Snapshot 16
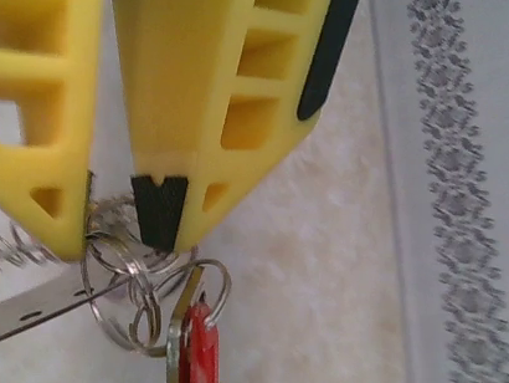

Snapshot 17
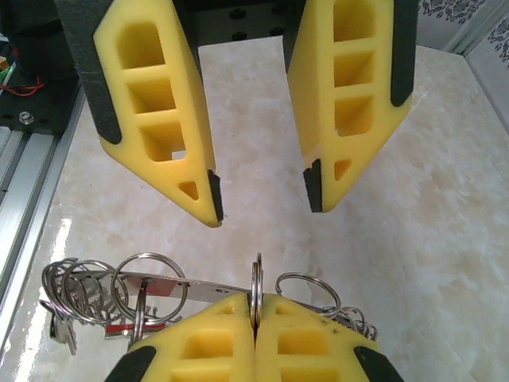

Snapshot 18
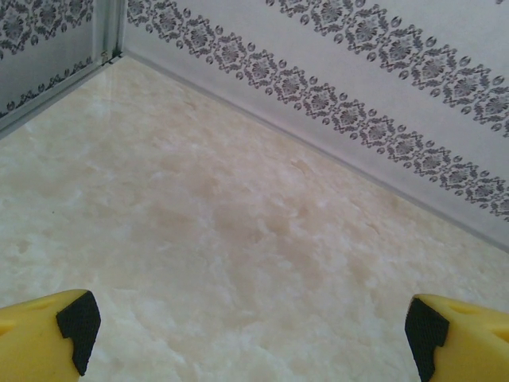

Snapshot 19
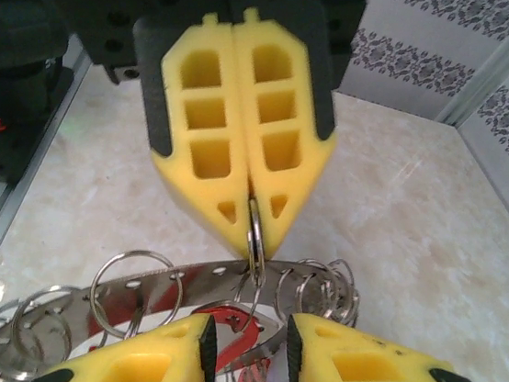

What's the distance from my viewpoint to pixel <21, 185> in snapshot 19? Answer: Somewhere near 14 inches.
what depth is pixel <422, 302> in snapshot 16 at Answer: Around 25 inches.
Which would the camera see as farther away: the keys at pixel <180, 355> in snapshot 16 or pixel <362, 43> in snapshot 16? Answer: Pixel <362, 43> in snapshot 16 is the farther one.
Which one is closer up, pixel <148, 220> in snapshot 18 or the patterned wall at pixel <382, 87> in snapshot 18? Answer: That would be pixel <148, 220> in snapshot 18.
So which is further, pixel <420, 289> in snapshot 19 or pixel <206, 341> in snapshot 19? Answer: The more distant is pixel <420, 289> in snapshot 19.
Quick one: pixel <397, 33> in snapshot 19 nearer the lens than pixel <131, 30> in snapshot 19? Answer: No
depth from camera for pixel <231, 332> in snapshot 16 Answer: Roughly 17 inches.
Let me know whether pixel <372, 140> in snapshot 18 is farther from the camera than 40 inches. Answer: No
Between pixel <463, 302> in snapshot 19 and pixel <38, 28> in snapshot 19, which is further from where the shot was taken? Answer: That would be pixel <463, 302> in snapshot 19.
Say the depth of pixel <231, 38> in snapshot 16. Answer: It's 3 inches away.
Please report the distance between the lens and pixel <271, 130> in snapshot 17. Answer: Estimated at 17 inches.
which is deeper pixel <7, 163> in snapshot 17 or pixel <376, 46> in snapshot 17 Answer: Pixel <7, 163> in snapshot 17, I'd say.
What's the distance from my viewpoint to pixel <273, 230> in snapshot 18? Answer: I'd say 17 inches.
